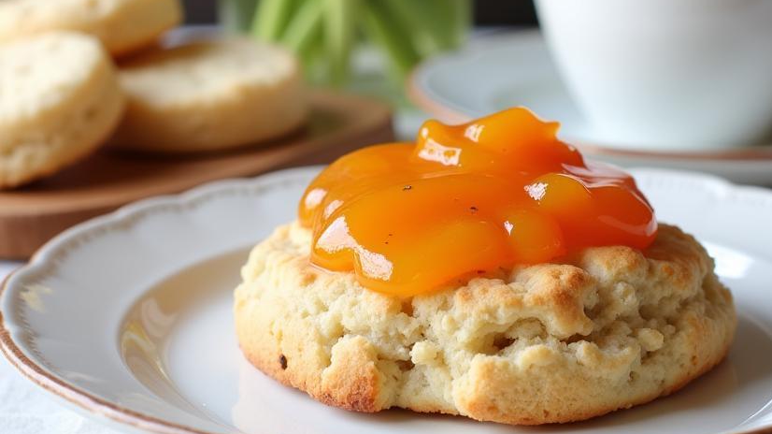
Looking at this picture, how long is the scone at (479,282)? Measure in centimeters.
8.9 cm
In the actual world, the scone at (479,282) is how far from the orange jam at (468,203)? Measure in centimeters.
1.5 cm
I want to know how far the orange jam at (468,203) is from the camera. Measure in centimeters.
38.4 cm
